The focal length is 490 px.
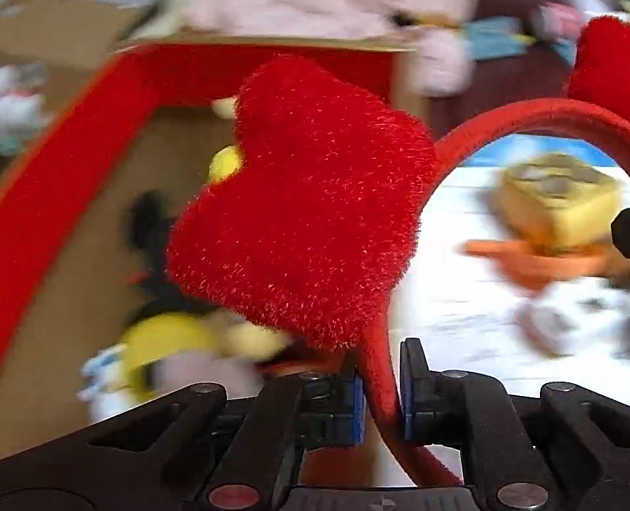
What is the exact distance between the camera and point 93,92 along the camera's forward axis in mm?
376

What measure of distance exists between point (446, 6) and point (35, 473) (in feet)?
3.50

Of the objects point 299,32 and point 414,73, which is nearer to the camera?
point 414,73

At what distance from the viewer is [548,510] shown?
0.05 m

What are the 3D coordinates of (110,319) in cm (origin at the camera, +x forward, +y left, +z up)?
(45.3, 20.3, -6.4)

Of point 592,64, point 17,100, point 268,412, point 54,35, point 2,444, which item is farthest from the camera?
point 54,35

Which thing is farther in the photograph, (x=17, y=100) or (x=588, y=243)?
(x=17, y=100)

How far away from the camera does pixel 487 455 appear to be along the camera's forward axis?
68 millimetres

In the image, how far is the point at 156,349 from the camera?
1.308 feet

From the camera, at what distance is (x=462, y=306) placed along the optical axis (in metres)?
0.46

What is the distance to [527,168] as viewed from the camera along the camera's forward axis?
1.604ft

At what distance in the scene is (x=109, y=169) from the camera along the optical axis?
415 millimetres

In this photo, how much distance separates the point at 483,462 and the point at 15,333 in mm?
362

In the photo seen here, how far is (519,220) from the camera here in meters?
0.48

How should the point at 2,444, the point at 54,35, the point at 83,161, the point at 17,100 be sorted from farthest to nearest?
the point at 54,35 → the point at 17,100 → the point at 83,161 → the point at 2,444

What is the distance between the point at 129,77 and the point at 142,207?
131 mm

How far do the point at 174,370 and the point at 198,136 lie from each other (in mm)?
260

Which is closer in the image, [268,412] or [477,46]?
[268,412]

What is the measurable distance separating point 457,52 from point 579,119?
2.413 feet

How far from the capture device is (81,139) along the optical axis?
372 millimetres

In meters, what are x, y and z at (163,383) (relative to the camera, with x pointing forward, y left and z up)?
(0.315, 0.104, -0.087)

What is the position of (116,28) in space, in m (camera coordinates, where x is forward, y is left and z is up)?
(0.780, 0.377, 0.407)

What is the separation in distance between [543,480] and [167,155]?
0.49 meters
